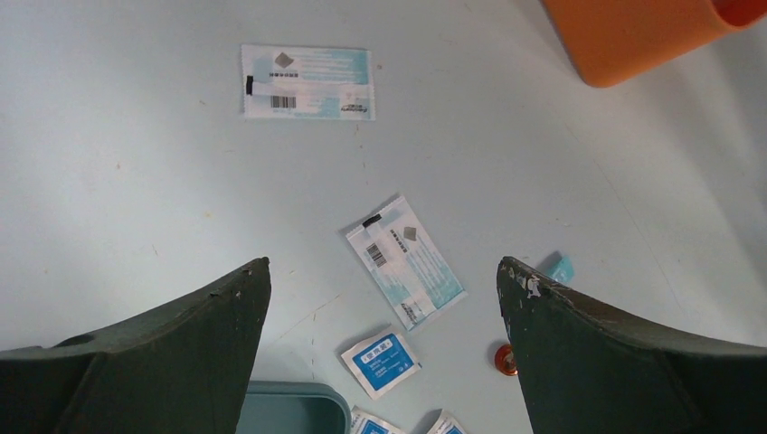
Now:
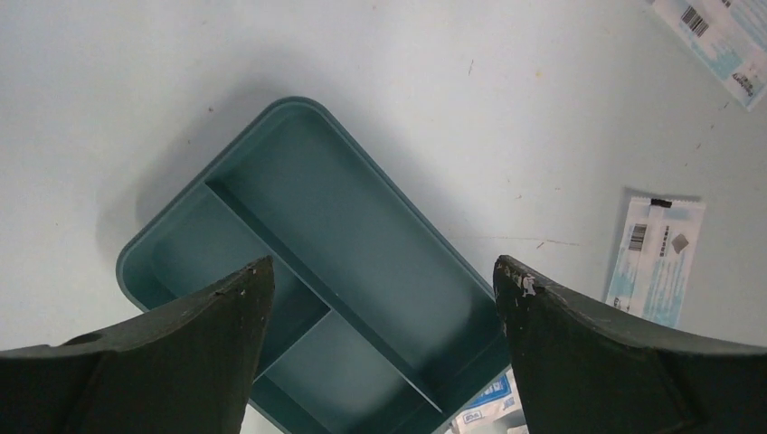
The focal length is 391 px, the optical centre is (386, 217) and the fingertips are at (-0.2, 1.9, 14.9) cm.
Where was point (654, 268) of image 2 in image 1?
[408, 263]
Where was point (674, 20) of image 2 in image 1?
[268, 111]
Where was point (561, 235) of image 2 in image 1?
[320, 300]
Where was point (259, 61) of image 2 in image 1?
out of view
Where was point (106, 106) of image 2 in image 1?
out of view
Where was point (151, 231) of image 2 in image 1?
out of view
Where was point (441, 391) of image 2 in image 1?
out of view
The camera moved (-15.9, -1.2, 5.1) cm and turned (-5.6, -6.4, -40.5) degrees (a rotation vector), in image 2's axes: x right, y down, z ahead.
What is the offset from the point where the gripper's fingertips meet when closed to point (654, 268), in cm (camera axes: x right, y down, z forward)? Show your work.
In image 1: (408, 263)
Lens distortion: small
Corrected for the turn = (408, 263) rotated by (5.6, 6.4, 40.5) degrees = (426, 246)
Shift in x = 426 - 654 = -228 px
Pixels from centre = 426 - 386 = 40 px
Depth = (focal length * move right - pixels from centre * move ahead) / shift = (391 * (-15.9) - 40 * 5.1) / (-228) = (-6216.9 - 204) / (-228) = -6420.9 / (-228) = 28.2 cm
Right of the camera: about 19.6 cm
Down from the camera: about 3.7 cm
From the fingertips = (right, down, depth) - fingertips = (19.6, 3.7, 28.2) - (-0.2, 1.9, 14.9) = (19.8, 1.8, 13.3) cm
If I closed now, would that point be between the fingertips? no
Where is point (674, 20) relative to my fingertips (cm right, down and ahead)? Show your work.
In image 1: (268, 111)
Lens distortion: small
Corrected for the turn = (268, 111) rotated by (5.6, 6.4, 40.5) degrees = (419, 35)
Shift in x = 419 - 674 = -255 px
Pixels from centre = 419 - 386 = 33 px
Depth = (focal length * move right - pixels from centre * move ahead) / shift = (391 * (-15.9) - 33 * 5.1) / (-255) = (-6216.9 - 168.3) / (-255) = -6385.2 / (-255) = 25.0 cm
Right of the camera: about 18.7 cm
Down from the camera: about -12.8 cm
From the fingertips = (right, down, depth) - fingertips = (18.7, -12.8, 25.0) - (-0.2, 1.9, 14.9) = (18.9, -14.7, 10.1) cm
If I closed now, would that point be between the fingertips? no
